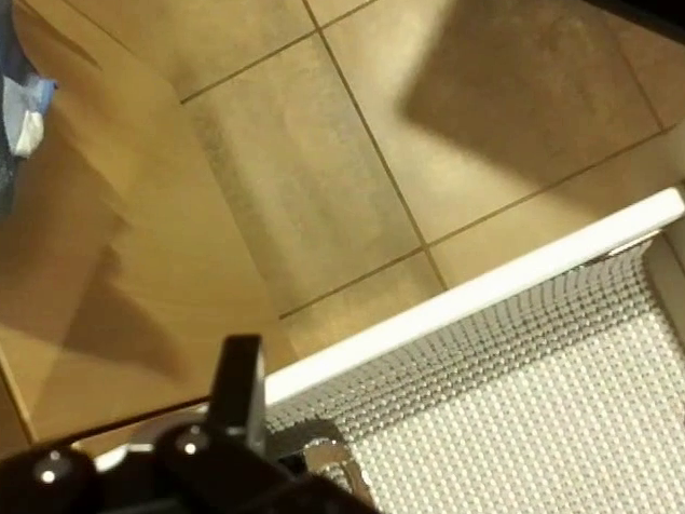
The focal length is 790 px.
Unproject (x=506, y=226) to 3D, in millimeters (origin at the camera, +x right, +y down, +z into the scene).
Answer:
(226, -42, 1098)

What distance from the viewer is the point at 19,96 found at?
1.532 ft

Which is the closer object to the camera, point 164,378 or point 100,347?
point 100,347

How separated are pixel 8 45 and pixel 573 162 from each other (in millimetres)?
804

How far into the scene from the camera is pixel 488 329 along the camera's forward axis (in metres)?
0.35

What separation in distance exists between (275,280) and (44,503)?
1.05 m

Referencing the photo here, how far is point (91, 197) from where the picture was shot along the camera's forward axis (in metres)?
0.60

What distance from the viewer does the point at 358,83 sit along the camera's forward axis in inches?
45.26

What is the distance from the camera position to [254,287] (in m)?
0.96

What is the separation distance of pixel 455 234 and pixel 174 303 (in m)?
0.54

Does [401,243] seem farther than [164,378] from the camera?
Yes

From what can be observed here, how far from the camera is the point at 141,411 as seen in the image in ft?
1.70

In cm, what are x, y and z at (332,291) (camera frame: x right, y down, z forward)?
(-1.4, 4.9, 113.3)

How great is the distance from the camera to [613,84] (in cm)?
109.1

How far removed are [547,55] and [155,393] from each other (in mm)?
789

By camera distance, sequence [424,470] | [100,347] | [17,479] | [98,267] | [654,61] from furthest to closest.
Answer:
[654,61] > [98,267] > [100,347] > [424,470] > [17,479]

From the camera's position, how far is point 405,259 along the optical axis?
1.12m

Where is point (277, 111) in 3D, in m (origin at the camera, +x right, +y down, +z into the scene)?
(-0.095, -0.212, 1.165)

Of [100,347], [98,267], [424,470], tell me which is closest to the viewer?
[424,470]

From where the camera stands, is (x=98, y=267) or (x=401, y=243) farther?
(x=401, y=243)

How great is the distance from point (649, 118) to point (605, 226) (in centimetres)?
85.0

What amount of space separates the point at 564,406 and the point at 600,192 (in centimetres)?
77.3

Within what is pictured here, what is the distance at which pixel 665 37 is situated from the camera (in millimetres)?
1085
